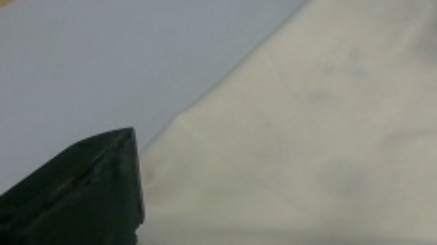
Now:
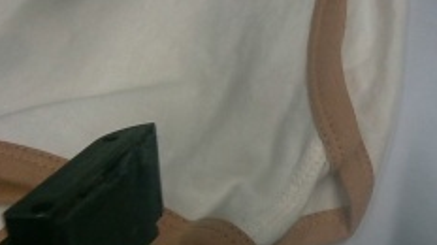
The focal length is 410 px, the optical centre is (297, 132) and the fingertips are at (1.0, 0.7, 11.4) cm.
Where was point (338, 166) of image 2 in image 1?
out of view
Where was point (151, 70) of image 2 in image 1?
out of view
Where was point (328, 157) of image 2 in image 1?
out of view
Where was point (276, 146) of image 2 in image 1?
out of view
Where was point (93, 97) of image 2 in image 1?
[418, 242]
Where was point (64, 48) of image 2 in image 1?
[388, 186]
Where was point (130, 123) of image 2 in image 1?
out of view
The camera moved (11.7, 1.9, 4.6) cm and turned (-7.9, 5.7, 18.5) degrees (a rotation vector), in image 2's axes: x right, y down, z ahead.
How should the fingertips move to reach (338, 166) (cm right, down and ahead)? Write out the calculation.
Same point in image 1: out of view, so can't triangulate
Depth by eye ≈ 12.5 cm
Right of the camera = (x − centre x) × depth ÷ focal length = (338 − 297) × 12.5 ÷ 410 = 1.2 cm
Down from the camera = (y − centre y) × depth ÷ focal length = (166 − 132) × 12.5 ÷ 410 = 1.0 cm
From the fingertips = (right, down, depth) − fingertips = (1.2, 1.0, 12.5) − (1.0, 0.7, 11.4) = (0.2, 0.3, 1.1) cm
Between the fingers? maybe
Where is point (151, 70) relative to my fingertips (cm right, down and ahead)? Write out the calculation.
Same point in image 1: out of view, so can't triangulate
Depth by eye ≈ 15.3 cm
Right of the camera = (x − centre x) × depth ÷ focal length = (151 − 297) × 15.3 ÷ 410 = -5.4 cm
Down from the camera = (y − centre y) × depth ÷ focal length = (70 − 132) × 15.3 ÷ 410 = -2.3 cm
From the fingertips = (right, down, depth) − fingertips = (-5.4, -2.3, 15.3) − (1.0, 0.7, 11.4) = (-6.4, -3.0, 3.9) cm
Between the fingers? no
